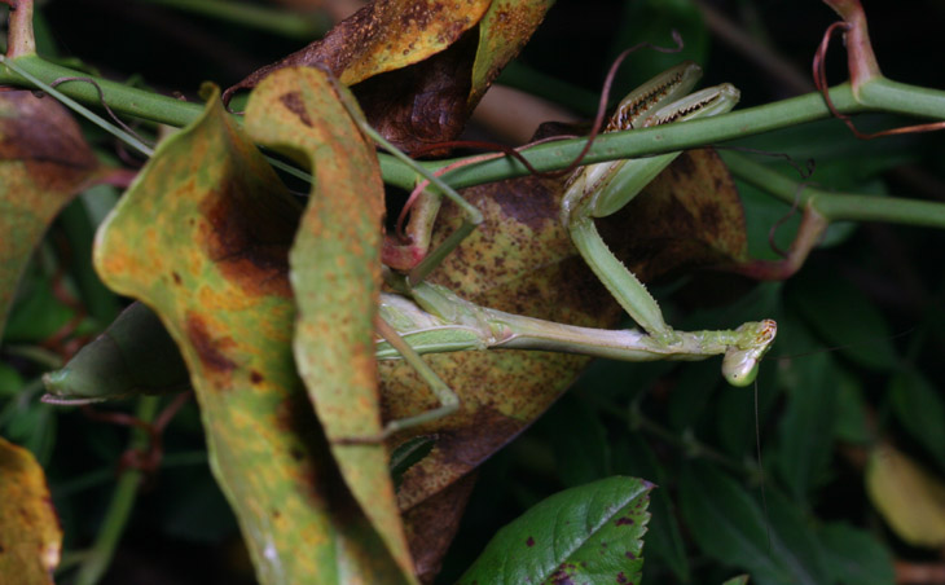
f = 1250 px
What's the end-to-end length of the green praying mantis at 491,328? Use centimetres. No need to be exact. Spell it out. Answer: eight centimetres
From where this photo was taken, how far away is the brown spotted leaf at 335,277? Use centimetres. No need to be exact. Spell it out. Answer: eleven centimetres
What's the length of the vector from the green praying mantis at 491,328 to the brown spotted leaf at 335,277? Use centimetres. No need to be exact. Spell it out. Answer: three centimetres
